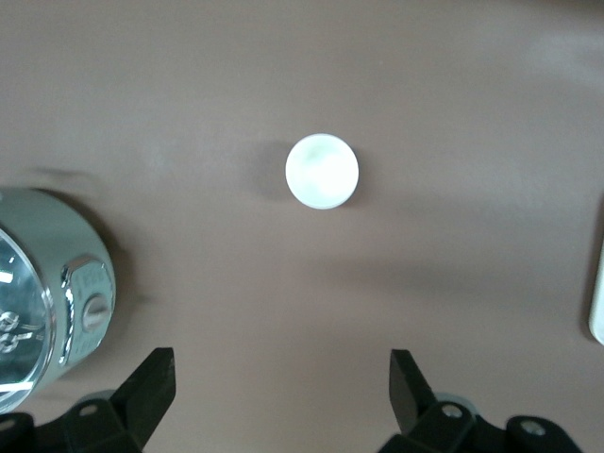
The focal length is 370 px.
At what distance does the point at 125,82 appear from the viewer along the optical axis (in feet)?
1.495

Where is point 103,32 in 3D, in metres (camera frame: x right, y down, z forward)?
(-0.249, -0.245, 0.448)

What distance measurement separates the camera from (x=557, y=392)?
50.8 centimetres

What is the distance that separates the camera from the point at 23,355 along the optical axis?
0.382 metres

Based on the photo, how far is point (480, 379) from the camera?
1.662 feet

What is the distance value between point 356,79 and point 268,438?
0.504 m

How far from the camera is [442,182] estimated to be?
1.541ft

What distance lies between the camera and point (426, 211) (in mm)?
475

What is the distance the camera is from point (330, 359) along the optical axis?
50.4 cm

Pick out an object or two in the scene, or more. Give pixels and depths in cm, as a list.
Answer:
- lidded pot (47, 283): 36.1 cm

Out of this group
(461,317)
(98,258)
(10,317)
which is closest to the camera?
(10,317)

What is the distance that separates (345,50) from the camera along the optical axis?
1.471 ft

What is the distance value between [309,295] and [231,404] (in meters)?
0.194

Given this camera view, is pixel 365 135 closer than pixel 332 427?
Yes

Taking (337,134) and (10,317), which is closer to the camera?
(10,317)

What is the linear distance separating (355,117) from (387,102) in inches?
1.73

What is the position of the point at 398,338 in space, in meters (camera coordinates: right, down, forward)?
(0.128, 0.147, 0.499)

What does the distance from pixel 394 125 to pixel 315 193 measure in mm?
152
